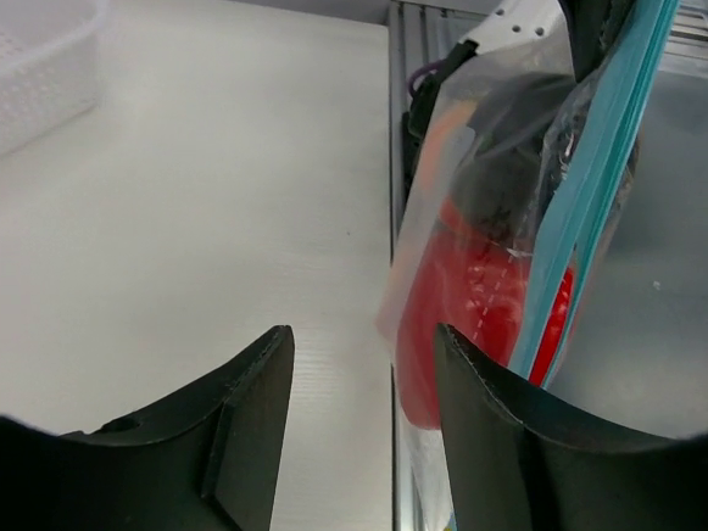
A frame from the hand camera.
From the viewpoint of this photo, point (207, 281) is 402 mm away.
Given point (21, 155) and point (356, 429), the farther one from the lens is point (21, 155).
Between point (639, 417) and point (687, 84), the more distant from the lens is point (687, 84).
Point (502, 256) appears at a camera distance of 174 mm.
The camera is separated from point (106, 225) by 413 mm.
